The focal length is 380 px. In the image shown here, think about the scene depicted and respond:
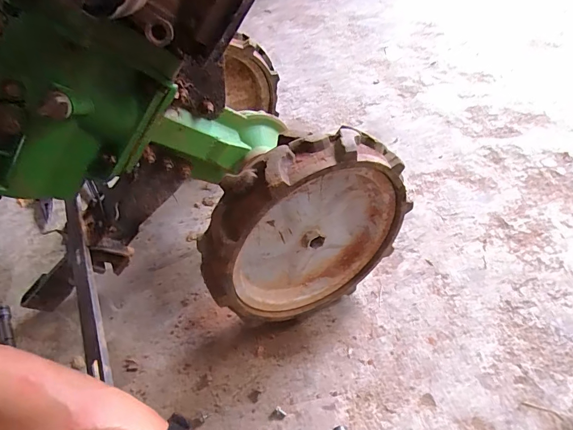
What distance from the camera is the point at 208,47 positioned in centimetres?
48.8

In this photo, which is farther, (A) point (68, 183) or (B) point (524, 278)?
(B) point (524, 278)

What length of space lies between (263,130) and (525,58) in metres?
0.955

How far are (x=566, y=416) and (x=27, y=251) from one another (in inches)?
38.83

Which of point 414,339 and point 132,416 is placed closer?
point 132,416

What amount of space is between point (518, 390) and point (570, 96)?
2.719ft

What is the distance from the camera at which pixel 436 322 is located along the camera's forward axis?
627 millimetres

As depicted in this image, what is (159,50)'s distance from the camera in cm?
46.1

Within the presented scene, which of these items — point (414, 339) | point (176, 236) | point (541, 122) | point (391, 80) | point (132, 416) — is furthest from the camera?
point (391, 80)

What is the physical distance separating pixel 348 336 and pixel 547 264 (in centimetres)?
38.4

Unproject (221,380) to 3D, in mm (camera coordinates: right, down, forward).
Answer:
(-101, 256, 592)

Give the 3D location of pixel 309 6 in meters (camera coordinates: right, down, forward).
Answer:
(0.094, -0.843, 1.547)

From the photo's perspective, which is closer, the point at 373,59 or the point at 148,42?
the point at 148,42

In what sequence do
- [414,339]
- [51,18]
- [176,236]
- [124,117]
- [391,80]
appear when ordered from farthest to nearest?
[391,80] → [176,236] → [414,339] → [124,117] → [51,18]

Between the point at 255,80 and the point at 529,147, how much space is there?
651 mm

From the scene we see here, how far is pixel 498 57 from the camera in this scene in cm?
116.7

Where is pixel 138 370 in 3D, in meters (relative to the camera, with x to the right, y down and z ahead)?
(-0.237, 0.248, 0.611)

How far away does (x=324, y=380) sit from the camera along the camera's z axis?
58.1 cm

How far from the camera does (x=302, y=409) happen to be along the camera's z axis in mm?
557

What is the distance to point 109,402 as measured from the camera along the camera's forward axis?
33.9cm

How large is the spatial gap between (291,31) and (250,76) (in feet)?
2.243

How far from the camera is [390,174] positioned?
512 millimetres

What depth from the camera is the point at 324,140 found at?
469 millimetres
